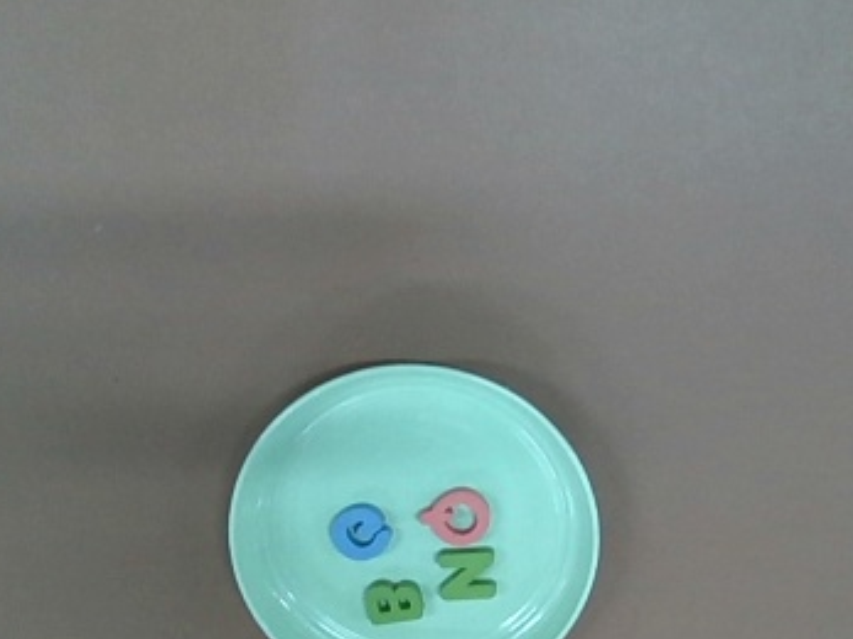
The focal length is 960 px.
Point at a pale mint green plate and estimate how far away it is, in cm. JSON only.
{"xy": [399, 436], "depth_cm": 51.4}
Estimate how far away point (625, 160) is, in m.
0.474
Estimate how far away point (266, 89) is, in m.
0.466
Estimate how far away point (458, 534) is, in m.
0.528
